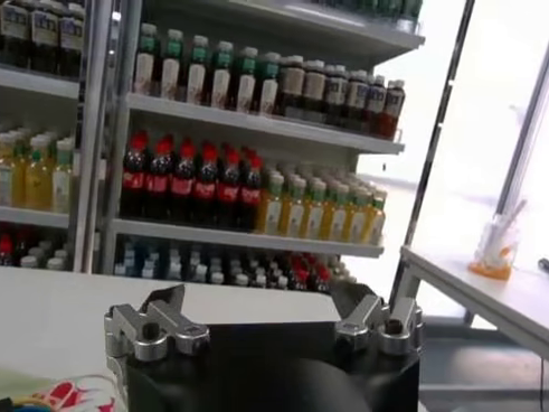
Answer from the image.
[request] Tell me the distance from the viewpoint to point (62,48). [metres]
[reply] The camera sees point (62,48) at a depth of 0.978 metres.
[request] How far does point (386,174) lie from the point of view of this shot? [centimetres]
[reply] Looking through the camera, point (386,174) is about 174.4 centimetres away.
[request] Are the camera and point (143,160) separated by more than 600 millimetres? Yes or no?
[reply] Yes.
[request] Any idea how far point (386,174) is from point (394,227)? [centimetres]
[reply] The 3D distance between point (386,174) and point (394,227) comes to 28.5 centimetres.
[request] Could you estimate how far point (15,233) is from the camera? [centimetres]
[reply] The camera is separated from point (15,233) by 110.3 centimetres.
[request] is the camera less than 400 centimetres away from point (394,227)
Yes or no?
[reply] Yes.
